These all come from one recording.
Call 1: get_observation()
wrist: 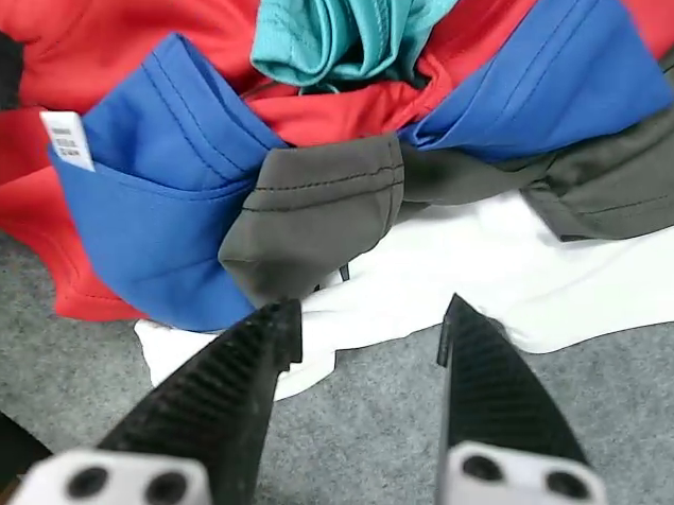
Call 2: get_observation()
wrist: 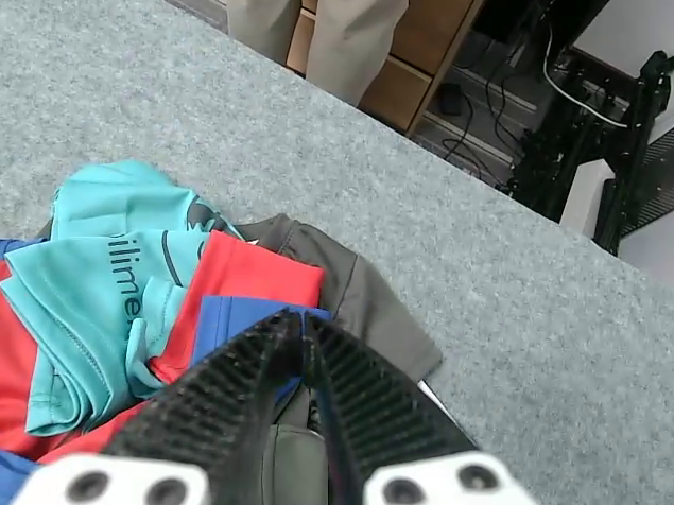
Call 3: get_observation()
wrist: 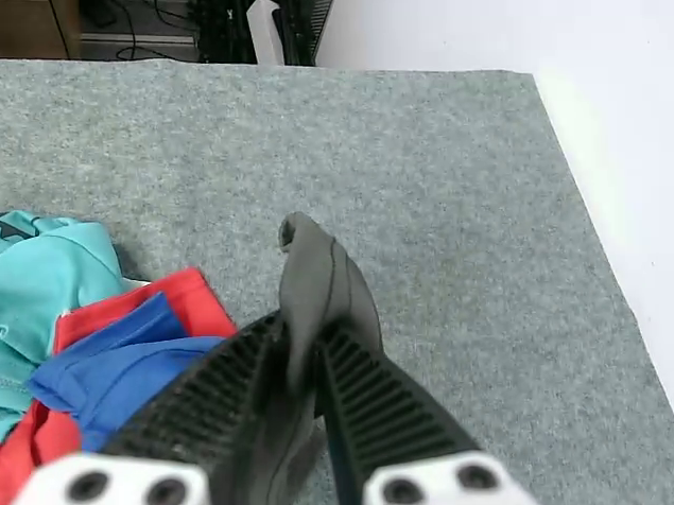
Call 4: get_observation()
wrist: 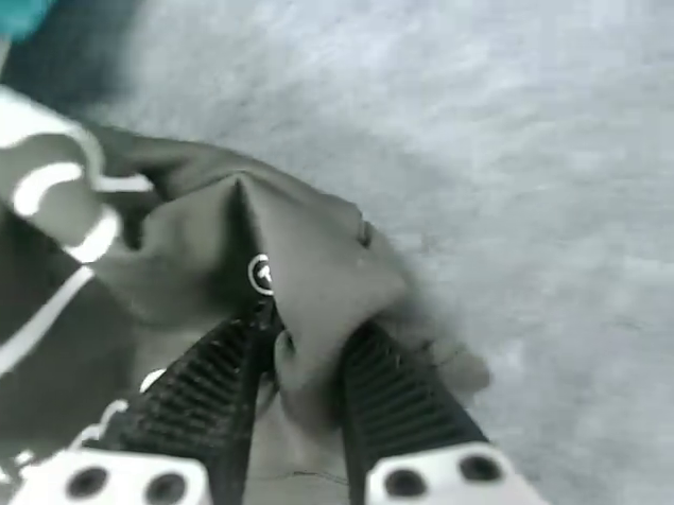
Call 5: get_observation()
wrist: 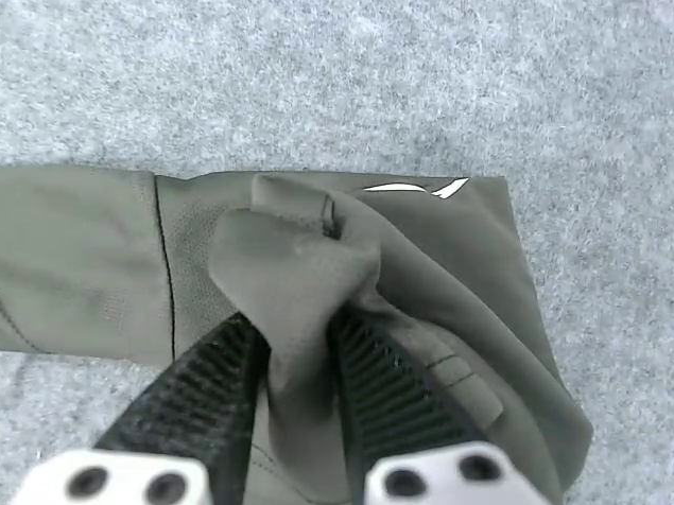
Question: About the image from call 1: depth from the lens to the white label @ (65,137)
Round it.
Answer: 15cm.

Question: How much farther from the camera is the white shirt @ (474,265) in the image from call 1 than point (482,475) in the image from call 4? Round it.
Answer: 18cm.

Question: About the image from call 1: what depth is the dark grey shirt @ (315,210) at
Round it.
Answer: 15cm.

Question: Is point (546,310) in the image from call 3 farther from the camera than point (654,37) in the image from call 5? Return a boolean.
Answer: True

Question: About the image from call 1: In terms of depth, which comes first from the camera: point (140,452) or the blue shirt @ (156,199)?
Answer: Point (140,452).

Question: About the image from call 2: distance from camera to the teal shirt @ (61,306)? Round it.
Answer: 28cm.

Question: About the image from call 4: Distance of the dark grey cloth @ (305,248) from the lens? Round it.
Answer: 12cm.

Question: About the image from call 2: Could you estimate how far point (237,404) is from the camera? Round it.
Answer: 9cm.

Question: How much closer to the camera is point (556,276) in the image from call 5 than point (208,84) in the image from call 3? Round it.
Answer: 22cm.

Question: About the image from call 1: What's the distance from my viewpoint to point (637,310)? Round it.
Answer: 27cm.

